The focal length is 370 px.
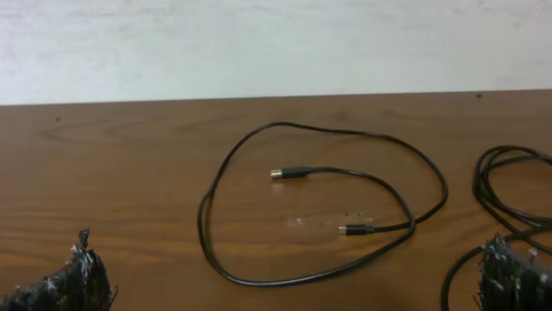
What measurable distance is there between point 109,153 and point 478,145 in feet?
1.543

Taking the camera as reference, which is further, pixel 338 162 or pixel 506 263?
pixel 338 162

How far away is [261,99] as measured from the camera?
60.7cm

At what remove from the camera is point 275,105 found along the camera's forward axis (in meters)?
0.588

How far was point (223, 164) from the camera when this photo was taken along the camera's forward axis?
446 millimetres

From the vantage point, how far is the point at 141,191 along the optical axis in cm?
41.1

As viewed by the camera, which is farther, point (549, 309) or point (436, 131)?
point (436, 131)

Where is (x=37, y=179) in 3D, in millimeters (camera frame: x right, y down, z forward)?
(-278, 28, 441)

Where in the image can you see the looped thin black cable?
[378, 227]

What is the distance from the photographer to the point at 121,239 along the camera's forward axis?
349 mm

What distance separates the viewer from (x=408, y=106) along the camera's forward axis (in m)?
0.564

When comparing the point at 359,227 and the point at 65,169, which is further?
the point at 65,169

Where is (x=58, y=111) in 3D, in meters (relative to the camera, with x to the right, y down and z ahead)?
(-0.344, -0.069, 0.598)

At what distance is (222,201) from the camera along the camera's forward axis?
390mm

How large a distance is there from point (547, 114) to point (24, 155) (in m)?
0.723

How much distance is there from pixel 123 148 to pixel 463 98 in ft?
1.686

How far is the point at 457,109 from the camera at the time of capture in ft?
1.800

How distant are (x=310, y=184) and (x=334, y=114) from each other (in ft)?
0.581
